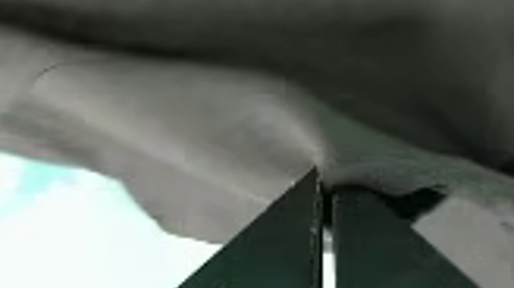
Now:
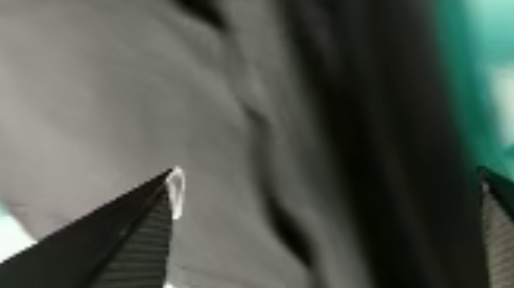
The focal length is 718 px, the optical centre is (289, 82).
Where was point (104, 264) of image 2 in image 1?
on the gripper
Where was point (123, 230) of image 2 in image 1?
on the gripper
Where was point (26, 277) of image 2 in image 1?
on the gripper
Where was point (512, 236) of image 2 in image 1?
on the gripper
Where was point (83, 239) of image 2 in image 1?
on the gripper
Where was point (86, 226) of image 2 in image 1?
on the gripper
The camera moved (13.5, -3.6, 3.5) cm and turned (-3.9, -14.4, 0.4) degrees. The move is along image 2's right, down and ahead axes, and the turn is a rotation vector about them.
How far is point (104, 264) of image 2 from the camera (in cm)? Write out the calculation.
In image 1: it moves with the camera, so can't triangulate
Depth ≈ 12.2 cm
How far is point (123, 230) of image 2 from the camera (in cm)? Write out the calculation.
In image 1: it moves with the camera, so can't triangulate
Depth ≈ 13.1 cm
